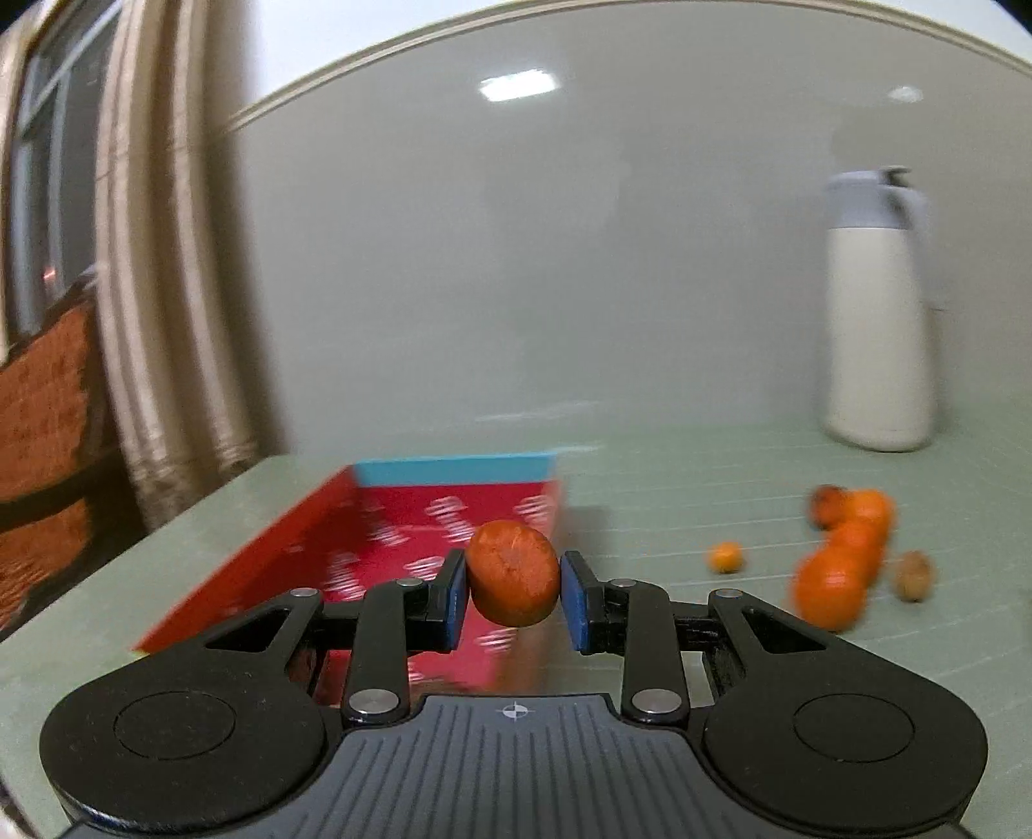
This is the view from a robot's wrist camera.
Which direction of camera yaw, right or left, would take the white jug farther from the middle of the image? Left
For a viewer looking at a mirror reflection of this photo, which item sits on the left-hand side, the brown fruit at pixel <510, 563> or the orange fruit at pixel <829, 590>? The orange fruit
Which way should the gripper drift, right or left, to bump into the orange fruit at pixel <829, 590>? Right
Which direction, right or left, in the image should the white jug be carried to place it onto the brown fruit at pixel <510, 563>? Left
